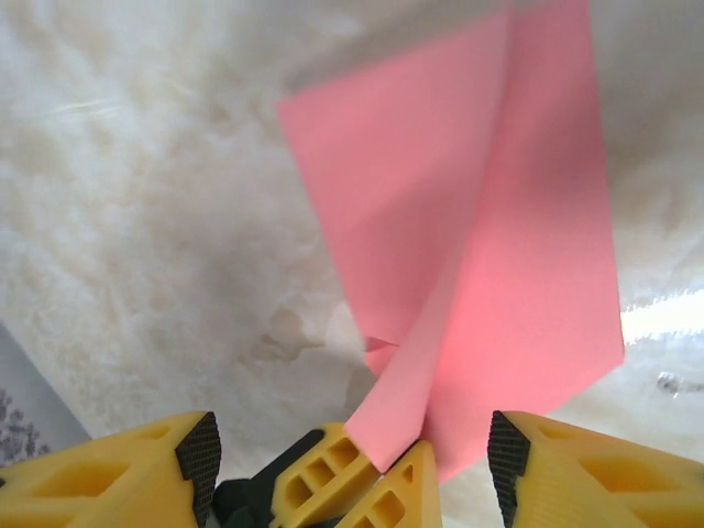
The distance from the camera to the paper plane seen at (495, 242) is 136 mm.
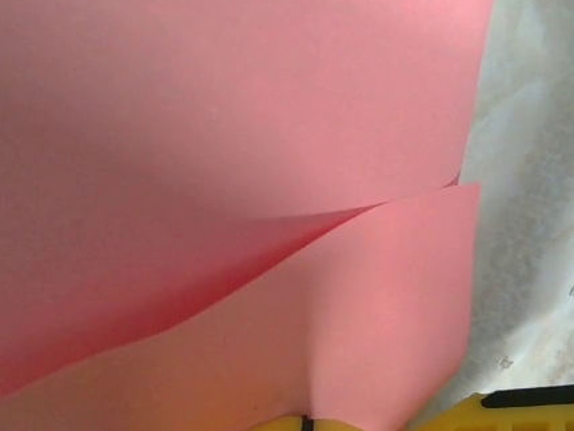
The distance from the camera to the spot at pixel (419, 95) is 84 mm.
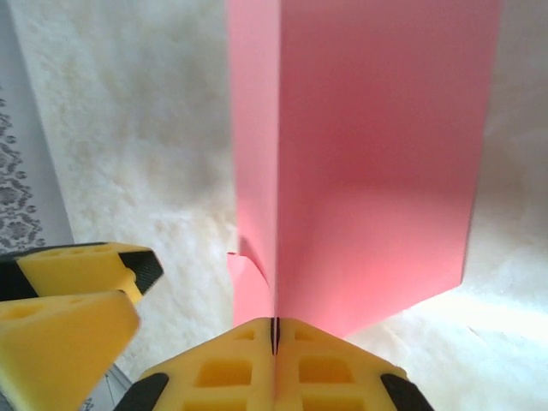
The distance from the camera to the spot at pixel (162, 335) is 360 mm.
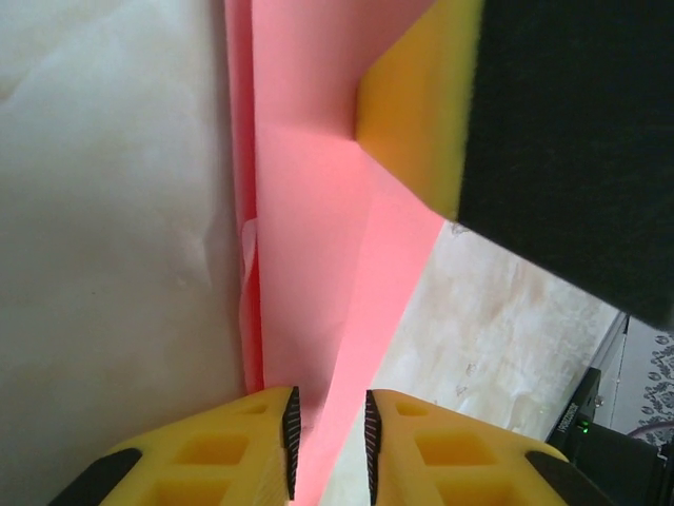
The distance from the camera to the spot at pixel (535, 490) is 55 mm.
